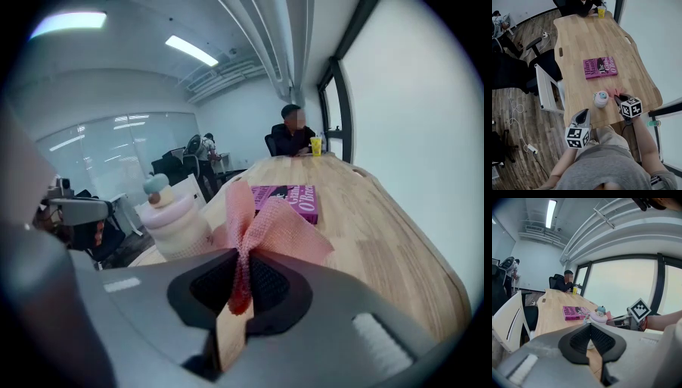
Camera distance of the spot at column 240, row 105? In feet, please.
Approximately 9.4 ft

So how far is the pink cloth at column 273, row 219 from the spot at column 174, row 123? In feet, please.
Approximately 12.4 ft

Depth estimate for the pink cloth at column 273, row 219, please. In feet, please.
Approximately 0.3 ft

